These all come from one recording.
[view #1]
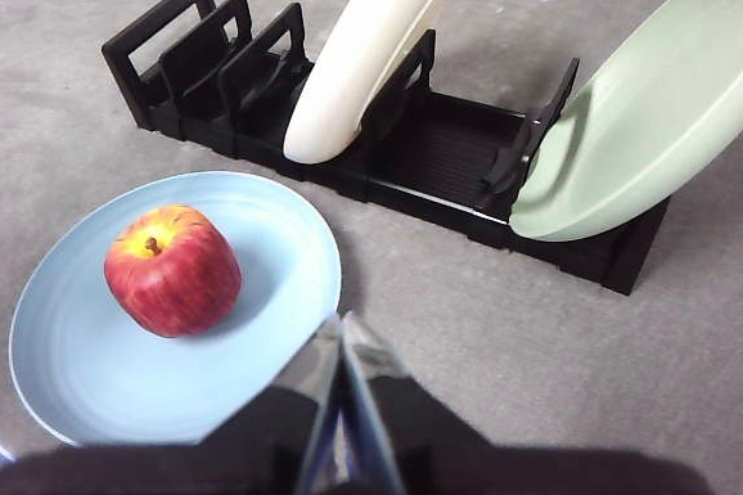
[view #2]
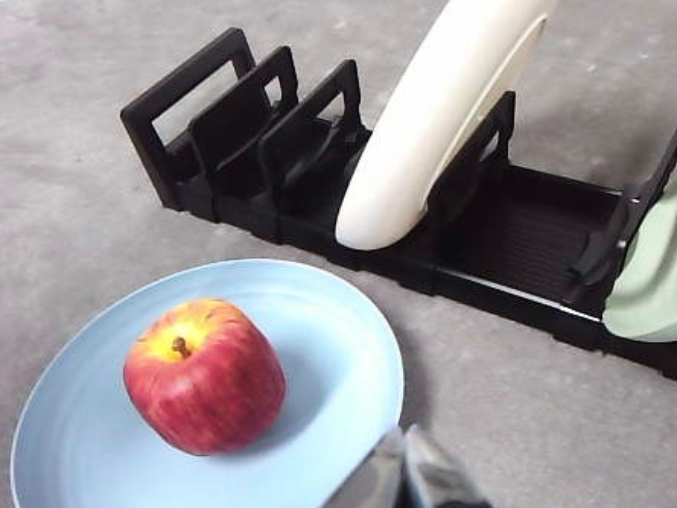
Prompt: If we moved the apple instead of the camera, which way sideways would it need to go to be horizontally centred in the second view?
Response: right

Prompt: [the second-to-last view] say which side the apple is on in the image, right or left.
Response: left

